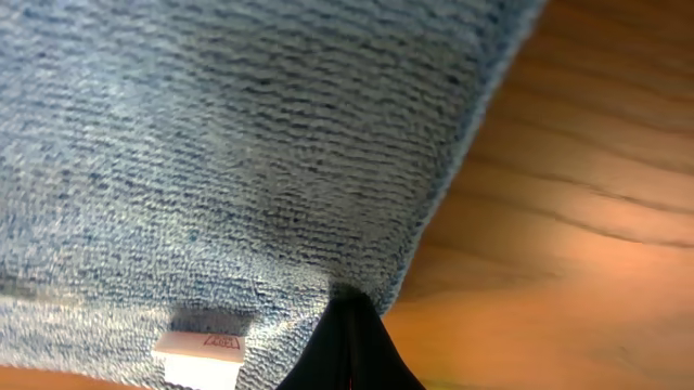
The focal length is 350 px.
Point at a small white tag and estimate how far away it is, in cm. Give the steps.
Location: (203, 356)
Edges: (165, 359), (241, 364)
Span in pixels = sqrt((241 - 165)^2 + (364 - 359)^2) = 76 px
Physical span: about 2.0 cm
Depth = focal length * physical span / span in pixels = 350 * 2.0 / 76 = 9.2 cm
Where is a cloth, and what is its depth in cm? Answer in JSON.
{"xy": [236, 133], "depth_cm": 6.3}
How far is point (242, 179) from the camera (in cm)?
6.9
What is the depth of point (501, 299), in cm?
9.7
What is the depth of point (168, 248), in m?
0.078
